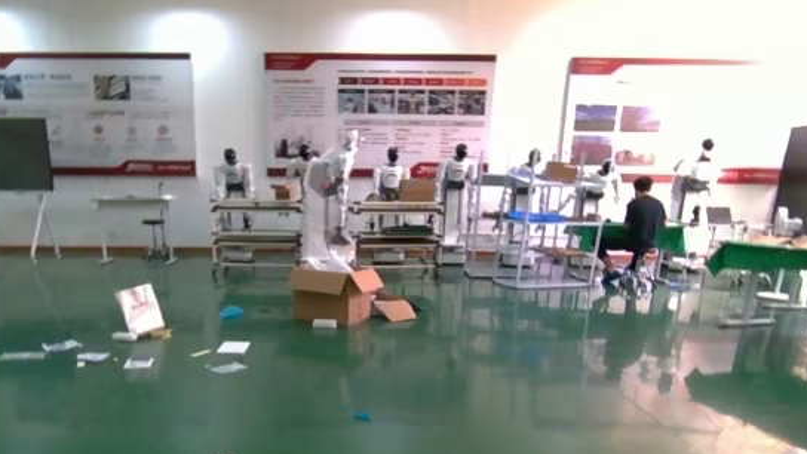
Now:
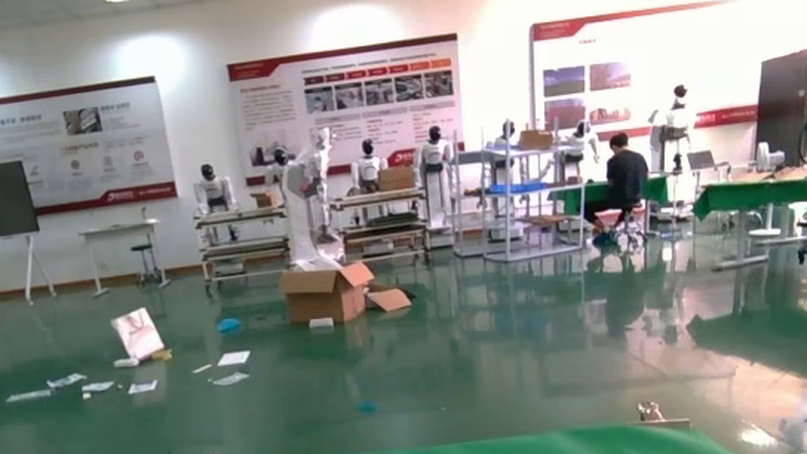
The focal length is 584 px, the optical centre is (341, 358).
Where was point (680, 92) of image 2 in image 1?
[707, 146]
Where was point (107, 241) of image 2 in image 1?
[120, 210]
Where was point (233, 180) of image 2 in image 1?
[254, 168]
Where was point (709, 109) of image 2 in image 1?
[734, 166]
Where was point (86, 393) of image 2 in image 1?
[81, 362]
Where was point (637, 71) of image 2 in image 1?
[666, 119]
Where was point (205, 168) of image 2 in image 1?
[228, 152]
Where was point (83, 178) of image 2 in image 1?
[105, 145]
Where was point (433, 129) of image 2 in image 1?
[460, 147]
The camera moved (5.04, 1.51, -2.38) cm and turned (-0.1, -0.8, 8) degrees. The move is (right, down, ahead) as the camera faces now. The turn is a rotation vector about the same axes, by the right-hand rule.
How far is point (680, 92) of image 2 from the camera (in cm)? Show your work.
In image 1: (707, 146)
Lens distortion: small
With the camera's turn undone = (707, 146) rotated by (0.1, 0.8, -8) degrees = (685, 93)
Disparity in x = 685 - 680 = 5 px, too small to triangulate
Estimated depth ~ 612.7 cm
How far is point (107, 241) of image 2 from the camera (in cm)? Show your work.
In image 1: (120, 210)
Lens distortion: small
With the camera's turn undone = (120, 210) rotated by (0.1, 0.8, -8) degrees = (111, 241)
Disparity in x = 111 - 107 = 4 px, too small to triangulate
Estimated depth ~ 674.4 cm
